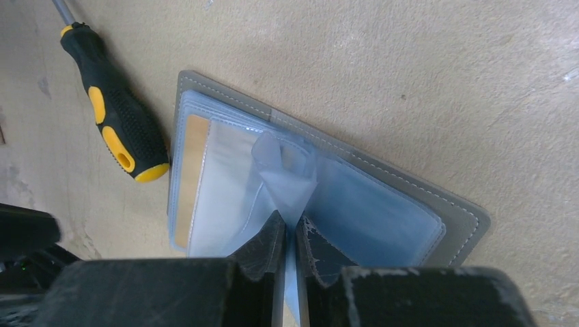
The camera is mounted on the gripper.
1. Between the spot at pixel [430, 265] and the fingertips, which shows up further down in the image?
the spot at pixel [430, 265]
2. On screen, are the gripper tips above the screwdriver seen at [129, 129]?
no
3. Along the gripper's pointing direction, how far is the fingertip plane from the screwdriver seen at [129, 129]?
1.8 in
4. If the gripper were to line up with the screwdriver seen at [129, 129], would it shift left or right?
left
